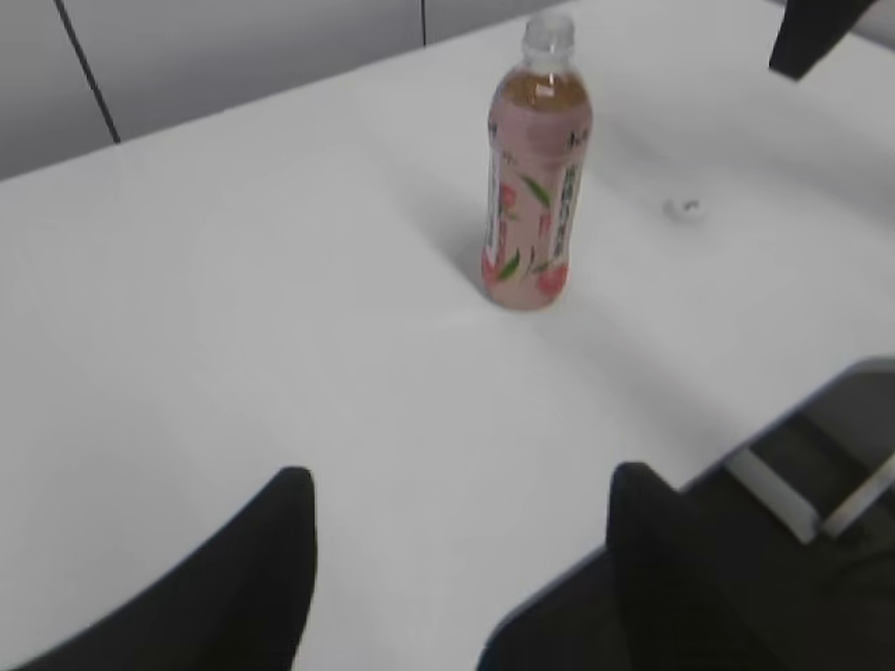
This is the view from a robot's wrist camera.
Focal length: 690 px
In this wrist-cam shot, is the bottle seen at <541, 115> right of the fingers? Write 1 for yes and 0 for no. 1
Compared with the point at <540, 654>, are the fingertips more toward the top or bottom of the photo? top
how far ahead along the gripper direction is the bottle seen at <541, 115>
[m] approximately 0.308 m
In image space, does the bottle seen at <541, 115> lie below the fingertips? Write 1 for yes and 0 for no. 0
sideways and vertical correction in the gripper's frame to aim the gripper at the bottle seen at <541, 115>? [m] right by 0.049 m / up by 0.039 m
